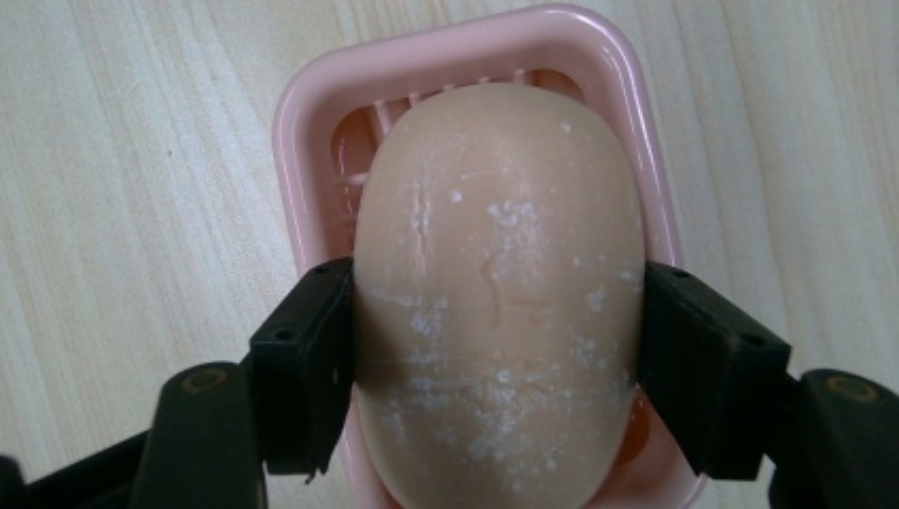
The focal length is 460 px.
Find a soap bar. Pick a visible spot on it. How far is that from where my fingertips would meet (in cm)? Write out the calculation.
Where the fingertips would meet: at (484, 289), depth: about 11.2 cm
Soap bar: at (497, 302), depth: about 7.2 cm
Ahead = object depth - fingertip depth = 7.2 - 11.2 = -4.0 cm
Right of the fingertips: about -0.1 cm
Down from the fingertips: about -0.1 cm
Straight-line distance = sqrt(ahead^2 + right^2 + down^2) = sqrt((-4.0)^2 + (-0.1)^2 + (-0.1)^2) = 4.0 cm
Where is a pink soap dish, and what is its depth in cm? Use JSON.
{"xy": [554, 47], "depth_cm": 9.9}
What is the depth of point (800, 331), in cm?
13.3
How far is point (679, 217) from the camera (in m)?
0.133
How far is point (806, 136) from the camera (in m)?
0.131
